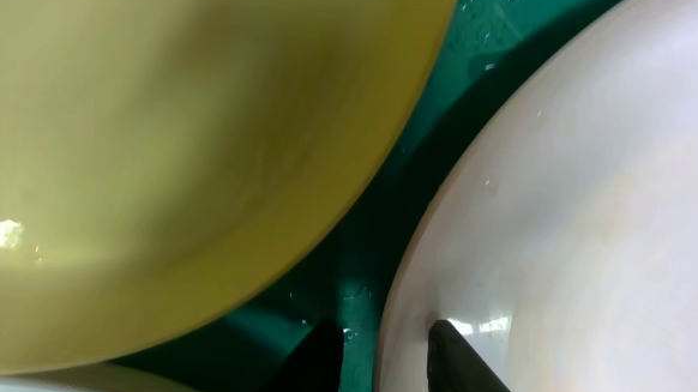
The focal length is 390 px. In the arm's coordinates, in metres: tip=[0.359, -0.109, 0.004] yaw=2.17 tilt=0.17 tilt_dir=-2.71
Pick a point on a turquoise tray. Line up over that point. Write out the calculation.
Turquoise tray: pixel (396, 188)
Spot straight below the gripper: (381, 337)
Offset right in the picture ≈ 0.004 m
Offset up in the picture ≈ 0.036 m
Picture right, in the arm's axes = (cos(yaw), sin(yaw)) = (cos(2.17), sin(2.17)) = (-0.564, 0.826)
Picture up, in the arm's axes = (-sin(yaw), cos(yaw)) = (-0.826, -0.564)
Move = offset right × picture right + offset up × picture up = 0.004 × (-0.564, 0.826) + 0.036 × (-0.826, -0.564) = (-0.032, -0.017) m
Target = tip + move = (0.359, -0.109) + (-0.032, -0.017) = (0.327, -0.126) m
Distance to move = √((-0.032)² + (-0.017)²) = 0.036 m
Lined up before the move (within 0.02 m)? 0.036 ≥ 0.02, so no
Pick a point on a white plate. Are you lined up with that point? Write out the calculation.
White plate: pixel (600, 223)
Spot straight below the gripper: (381, 337)
Offset right in the picture ≈ 0.053 m
Offset up in the picture ≈ 0.028 m
Picture right, in the arm's axes = (cos(yaw), sin(yaw)) = (cos(2.17), sin(2.17)) = (-0.564, 0.826)
Picture up, in the arm's axes = (-sin(yaw), cos(yaw)) = (-0.826, -0.564)
Move = offset right × picture right + offset up × picture up = 0.053 × (-0.564, 0.826) + 0.028 × (-0.826, -0.564) = (-0.053, 0.028) m
Target = tip + move = (0.359, -0.109) + (-0.053, 0.028) = (0.306, -0.081) m
Distance to move = √((-0.053)² + 0.028²) = 0.060 m
Lined up (within 0.02 m)? 0.060 ≥ 0.02, so no
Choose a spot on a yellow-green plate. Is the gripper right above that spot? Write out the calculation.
Yellow-green plate: pixel (180, 139)
Spot straight below the gripper: (381, 337)
Offset right in the picture ≈ -0.044 m
Offset up in the picture ≈ 0.047 m
Picture right, in the arm's axes = (cos(yaw), sin(yaw)) = (cos(2.17), sin(2.17)) = (-0.564, 0.826)
Picture up, in the arm's axes = (-sin(yaw), cos(yaw)) = (-0.826, -0.564)
Move = offset right × picture right + offset up × picture up = -0.044 × (-0.564, 0.826) + 0.047 × (-0.826, -0.564) = (-0.014, -0.063) m
Target = tip + move = (0.359, -0.109) + (-0.014, -0.063) = (0.345, -0.172) m
Distance to move = √((-0.014)² + (-0.063)²) = 0.065 m
Lined up (within 0.02 m)? 0.065 ≥ 0.02, so no
